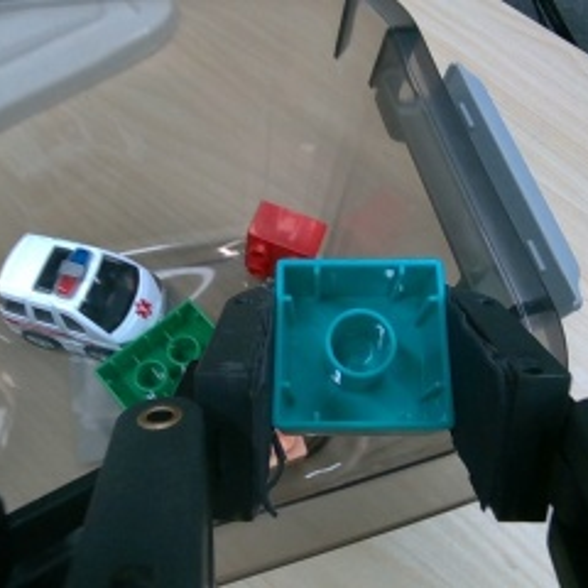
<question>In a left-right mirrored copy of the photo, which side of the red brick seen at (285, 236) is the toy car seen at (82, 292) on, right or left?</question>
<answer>right</answer>
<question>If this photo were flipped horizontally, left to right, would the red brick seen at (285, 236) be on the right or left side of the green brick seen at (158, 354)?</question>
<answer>left</answer>
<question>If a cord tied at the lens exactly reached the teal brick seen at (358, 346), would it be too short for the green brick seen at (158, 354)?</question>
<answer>yes</answer>
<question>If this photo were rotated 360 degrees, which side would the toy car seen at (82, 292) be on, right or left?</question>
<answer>left</answer>
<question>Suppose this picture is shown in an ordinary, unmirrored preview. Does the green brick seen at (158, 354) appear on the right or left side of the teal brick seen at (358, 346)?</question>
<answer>left</answer>
